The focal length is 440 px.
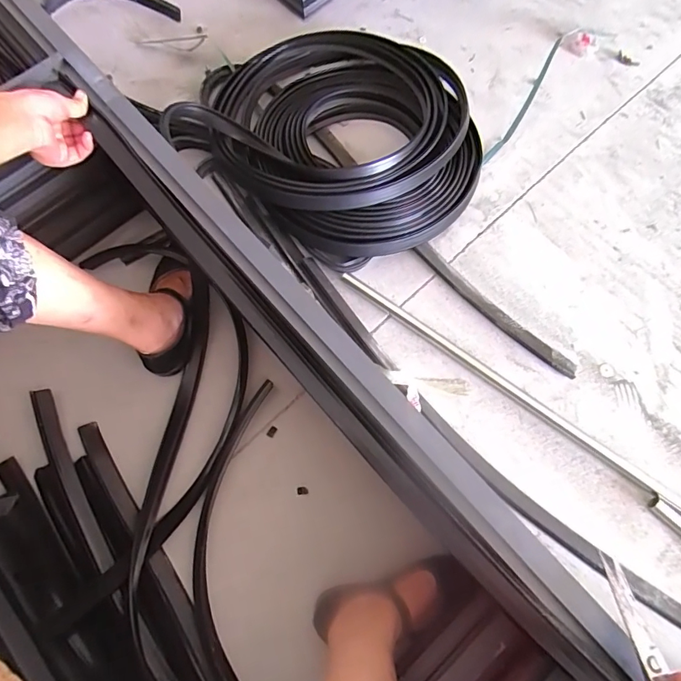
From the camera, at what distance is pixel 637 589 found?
2.194 feet

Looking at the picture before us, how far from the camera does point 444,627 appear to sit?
1.947ft

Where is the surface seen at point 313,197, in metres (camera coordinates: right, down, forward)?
(-0.047, -0.249, 0.769)

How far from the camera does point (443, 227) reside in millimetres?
818

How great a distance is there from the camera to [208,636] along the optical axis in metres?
0.660

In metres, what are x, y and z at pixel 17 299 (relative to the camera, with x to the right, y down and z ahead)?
(-0.358, -0.045, 0.491)

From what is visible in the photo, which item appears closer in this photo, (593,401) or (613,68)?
(593,401)

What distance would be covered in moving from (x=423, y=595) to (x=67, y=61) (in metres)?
0.868

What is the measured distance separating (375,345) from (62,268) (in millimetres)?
468

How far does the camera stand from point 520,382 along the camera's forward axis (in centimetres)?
76.2

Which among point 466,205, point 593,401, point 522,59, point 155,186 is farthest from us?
point 522,59

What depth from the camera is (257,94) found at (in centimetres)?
92.2

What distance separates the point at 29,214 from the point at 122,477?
45.0 centimetres

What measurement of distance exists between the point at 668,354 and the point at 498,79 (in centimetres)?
64.3

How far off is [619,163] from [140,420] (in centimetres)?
102.4

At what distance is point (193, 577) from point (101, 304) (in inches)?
17.08

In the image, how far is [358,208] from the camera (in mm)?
772

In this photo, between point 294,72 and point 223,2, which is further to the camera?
point 223,2

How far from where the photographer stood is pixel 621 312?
79.7 centimetres

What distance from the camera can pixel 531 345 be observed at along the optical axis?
0.777 m

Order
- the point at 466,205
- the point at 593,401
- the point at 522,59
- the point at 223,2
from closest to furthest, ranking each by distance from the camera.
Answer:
the point at 593,401, the point at 466,205, the point at 522,59, the point at 223,2

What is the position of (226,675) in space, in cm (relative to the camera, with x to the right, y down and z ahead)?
(-16.6, 49.1, 64.7)

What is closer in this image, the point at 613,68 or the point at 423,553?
the point at 423,553
